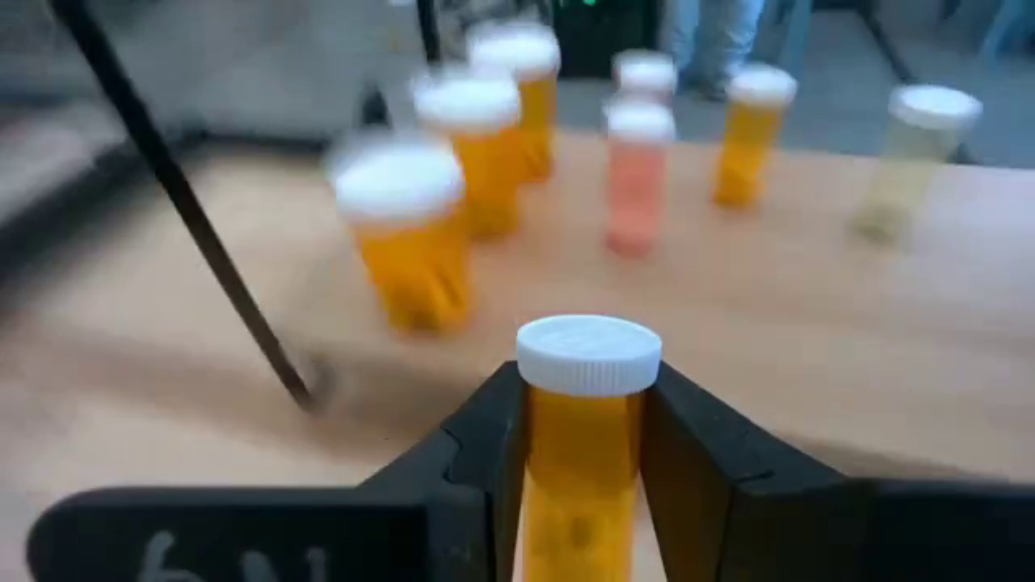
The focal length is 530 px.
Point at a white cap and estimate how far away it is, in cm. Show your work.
Position in the image: (587, 354)
Endpoints: (516, 355), (660, 355)
Size in pixels = 660 - 516 = 144 px
Real size ~ 2.6 cm
Distance = focal length * real size / size in pixels = 530 * 2.6 / 144 = 9.6 cm
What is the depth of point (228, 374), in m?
0.26
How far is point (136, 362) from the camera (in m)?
0.27
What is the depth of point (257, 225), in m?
0.35
